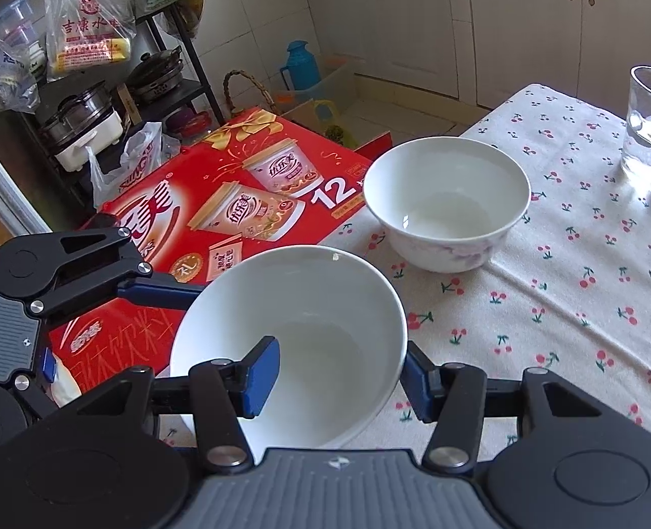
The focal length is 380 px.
Input: how far away is the red carton at pixel x=230, y=206 from the camera in this shot
(Unit: cm)
Output: 40.8
Input: Tell me how far into the scene the point at x=39, y=198 sits, measured from the camera. (Unit: cm)
Output: 88.2
